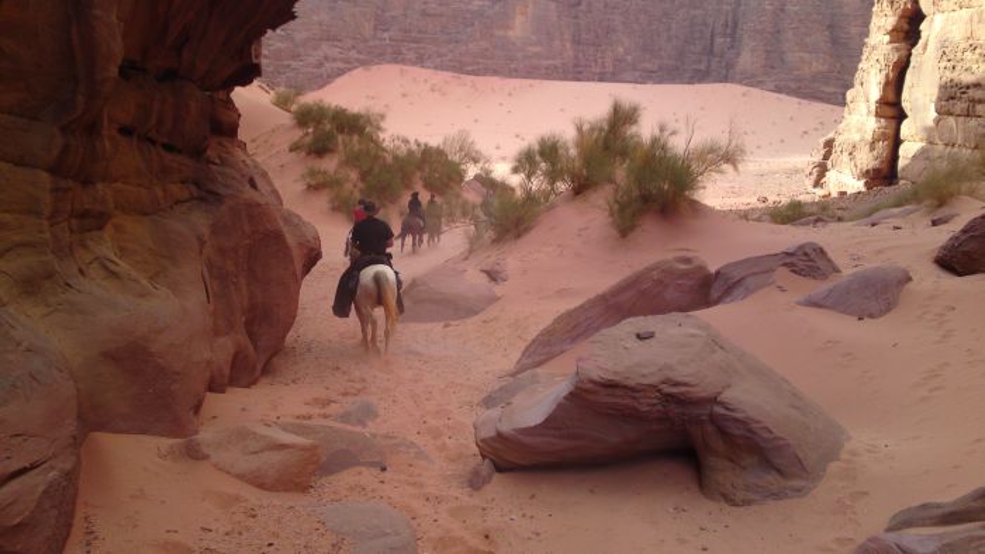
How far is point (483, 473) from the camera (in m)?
5.473
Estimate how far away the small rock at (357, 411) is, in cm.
681.4
